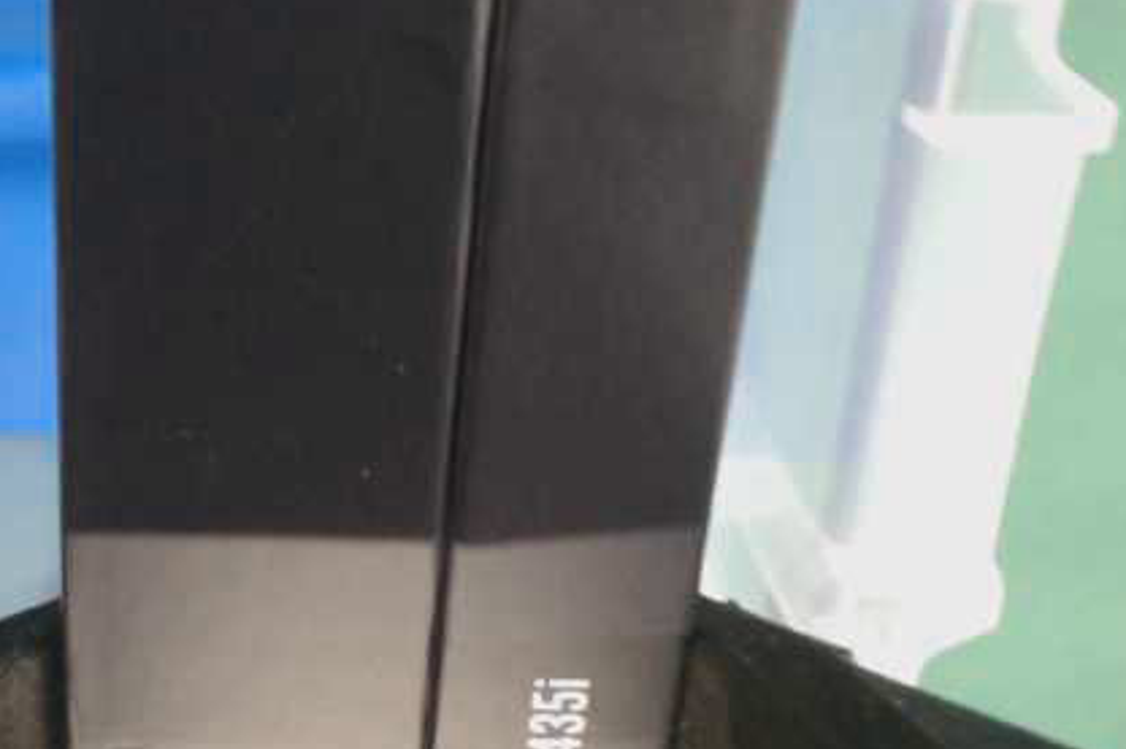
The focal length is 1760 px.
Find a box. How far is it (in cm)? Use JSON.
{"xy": [410, 388], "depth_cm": 12.3}
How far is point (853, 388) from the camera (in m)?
0.275
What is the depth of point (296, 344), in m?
0.122
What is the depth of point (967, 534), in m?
0.270
